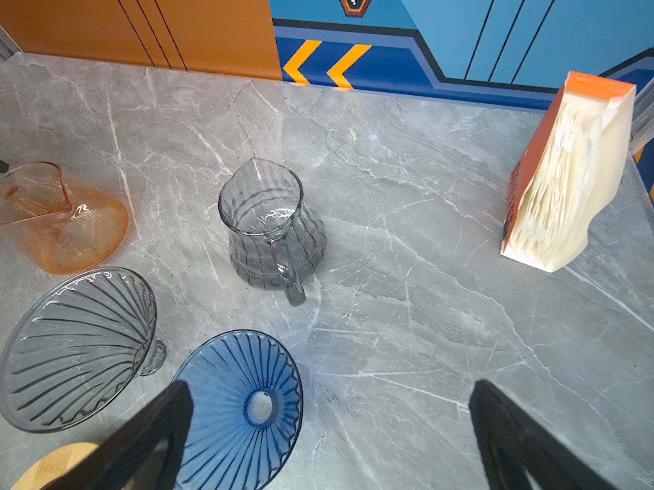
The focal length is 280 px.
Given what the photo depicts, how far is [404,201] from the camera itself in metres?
0.354

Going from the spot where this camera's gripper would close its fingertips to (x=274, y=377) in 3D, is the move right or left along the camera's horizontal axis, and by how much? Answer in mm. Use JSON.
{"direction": "left", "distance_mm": 46}

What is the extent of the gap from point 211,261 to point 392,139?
29.8cm

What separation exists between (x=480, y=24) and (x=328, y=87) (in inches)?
9.57

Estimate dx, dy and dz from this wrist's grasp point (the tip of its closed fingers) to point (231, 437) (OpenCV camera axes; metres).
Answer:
(-0.078, 0.097, 0.131)

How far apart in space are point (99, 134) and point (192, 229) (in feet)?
0.852

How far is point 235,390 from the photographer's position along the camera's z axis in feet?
0.814

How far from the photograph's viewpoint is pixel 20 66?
54.9 centimetres

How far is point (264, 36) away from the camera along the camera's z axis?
464 mm

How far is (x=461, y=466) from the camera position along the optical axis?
230 millimetres

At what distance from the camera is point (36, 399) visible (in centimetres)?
20.8

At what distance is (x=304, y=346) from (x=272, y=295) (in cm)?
6.3

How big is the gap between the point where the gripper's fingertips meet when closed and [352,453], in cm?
18.8

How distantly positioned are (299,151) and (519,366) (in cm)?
35.8

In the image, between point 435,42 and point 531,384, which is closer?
point 531,384

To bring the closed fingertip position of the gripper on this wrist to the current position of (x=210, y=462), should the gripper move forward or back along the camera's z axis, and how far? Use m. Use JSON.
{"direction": "forward", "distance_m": 0.103}

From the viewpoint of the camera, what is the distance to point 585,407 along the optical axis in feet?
0.793

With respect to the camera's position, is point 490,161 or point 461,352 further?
point 490,161

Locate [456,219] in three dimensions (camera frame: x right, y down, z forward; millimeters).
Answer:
(161, -30, 337)

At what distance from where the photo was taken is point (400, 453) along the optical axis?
236 mm

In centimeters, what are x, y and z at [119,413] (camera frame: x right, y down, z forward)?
(-19.3, 14.7, 26.7)

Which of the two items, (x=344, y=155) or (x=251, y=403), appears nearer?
(x=251, y=403)

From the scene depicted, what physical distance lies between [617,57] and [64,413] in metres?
0.716

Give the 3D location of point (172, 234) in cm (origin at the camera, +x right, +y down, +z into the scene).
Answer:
(-19.3, -1.2, 35.0)

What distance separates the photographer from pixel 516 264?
30.4 centimetres

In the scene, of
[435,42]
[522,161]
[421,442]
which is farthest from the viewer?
[435,42]

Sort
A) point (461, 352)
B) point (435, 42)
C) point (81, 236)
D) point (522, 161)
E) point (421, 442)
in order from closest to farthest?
point (421, 442), point (461, 352), point (522, 161), point (81, 236), point (435, 42)
